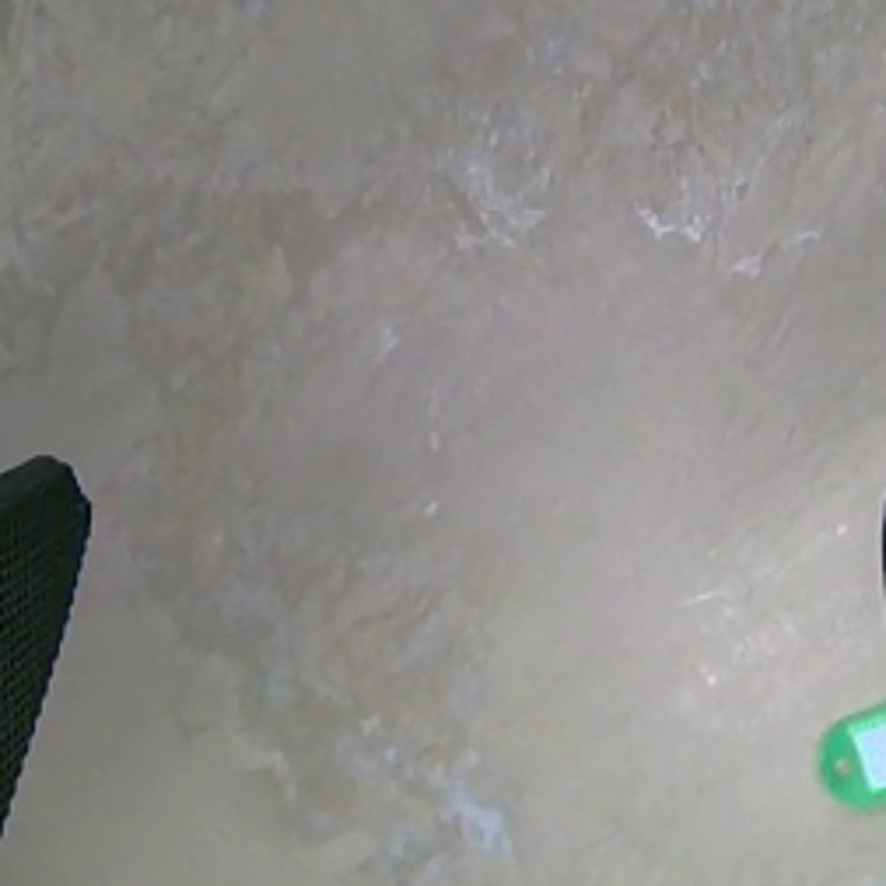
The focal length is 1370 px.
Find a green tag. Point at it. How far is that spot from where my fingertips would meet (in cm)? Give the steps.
Where the fingertips would meet: pixel (481, 497), depth ≈ 14.8 cm
Green tag: pixel (870, 754), depth ≈ 35.0 cm
Ahead = object depth − fingertip depth = 35.0 − 14.8 = 20.2 cm
Right of the fingertips ≈ 8.9 cm
Down from the fingertips ≈ 10.1 cm
Distance = √(ahead² + right² + down²) = √(20.2² + 8.9² + 10.1²) = 24.3 cm
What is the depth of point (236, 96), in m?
0.433
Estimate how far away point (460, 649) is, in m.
0.392
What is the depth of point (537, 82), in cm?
40.1
